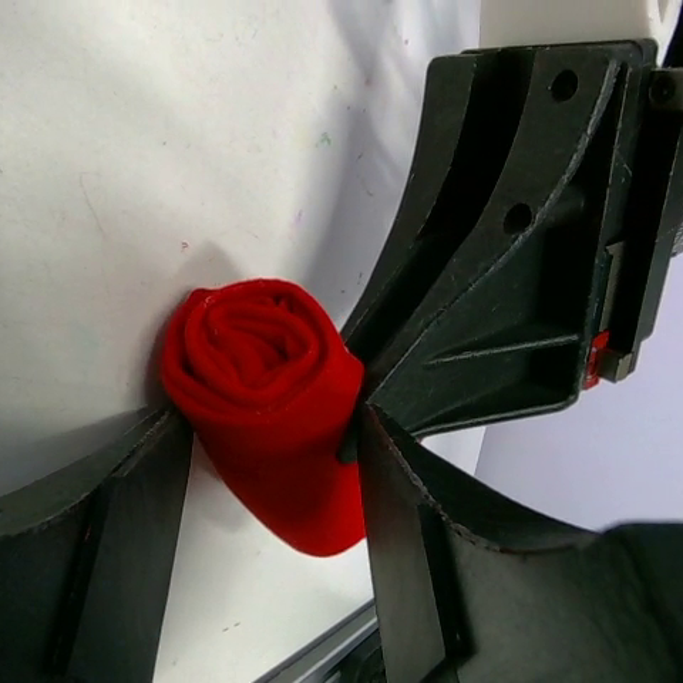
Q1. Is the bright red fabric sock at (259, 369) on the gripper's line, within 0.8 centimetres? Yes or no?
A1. no

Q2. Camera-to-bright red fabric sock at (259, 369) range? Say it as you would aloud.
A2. fourteen centimetres

